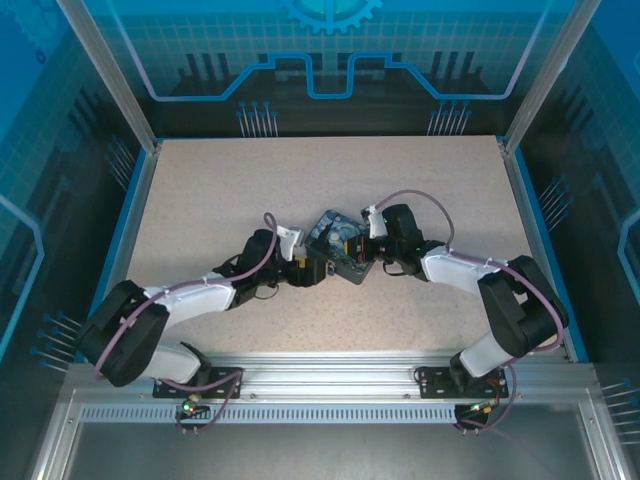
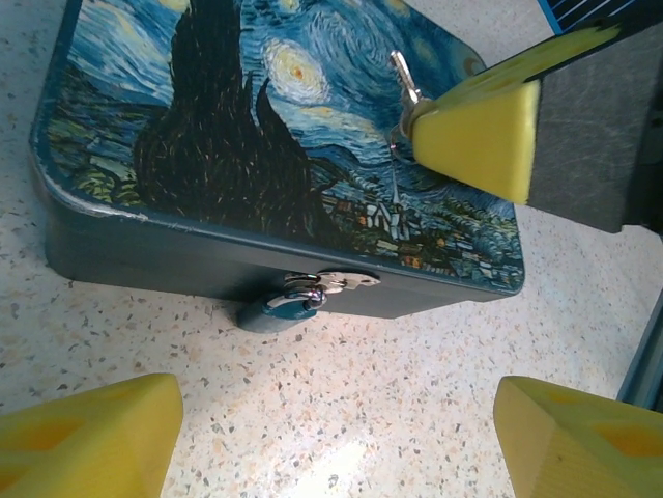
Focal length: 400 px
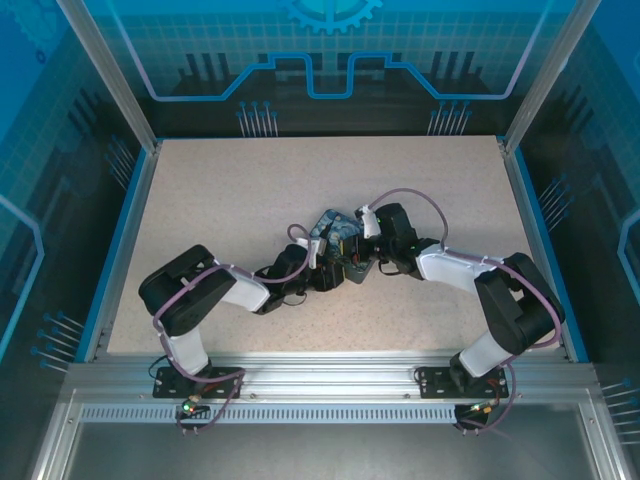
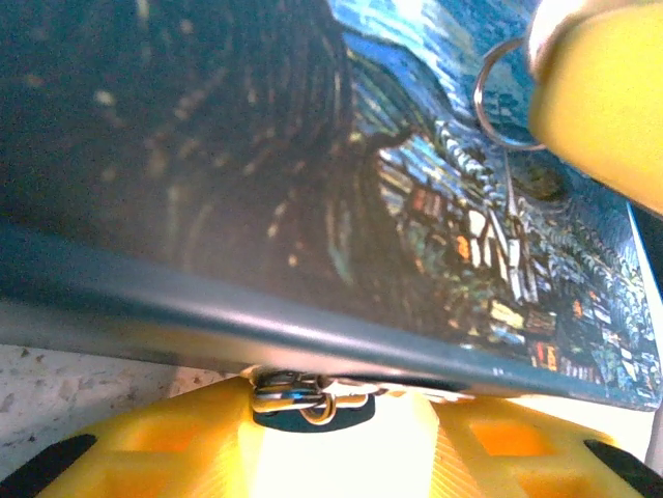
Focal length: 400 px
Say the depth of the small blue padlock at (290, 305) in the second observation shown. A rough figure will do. 15 centimetres.
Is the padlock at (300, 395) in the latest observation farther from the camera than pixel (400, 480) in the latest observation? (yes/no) No.
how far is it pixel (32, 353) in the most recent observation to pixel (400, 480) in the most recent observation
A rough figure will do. 11 centimetres.
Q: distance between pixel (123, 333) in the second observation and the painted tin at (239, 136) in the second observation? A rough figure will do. 9 centimetres.
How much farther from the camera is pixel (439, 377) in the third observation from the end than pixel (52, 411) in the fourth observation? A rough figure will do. 15 centimetres.
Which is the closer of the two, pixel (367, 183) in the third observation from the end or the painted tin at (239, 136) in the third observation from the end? The painted tin at (239, 136) in the third observation from the end.
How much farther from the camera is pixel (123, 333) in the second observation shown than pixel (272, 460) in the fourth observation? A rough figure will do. 4 centimetres.
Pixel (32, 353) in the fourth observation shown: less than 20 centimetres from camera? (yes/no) Yes.
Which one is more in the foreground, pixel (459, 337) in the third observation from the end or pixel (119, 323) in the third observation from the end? Pixel (119, 323) in the third observation from the end.
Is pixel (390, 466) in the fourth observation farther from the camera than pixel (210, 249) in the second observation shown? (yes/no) Yes.
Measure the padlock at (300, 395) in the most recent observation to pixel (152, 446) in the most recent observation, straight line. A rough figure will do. 3 centimetres.
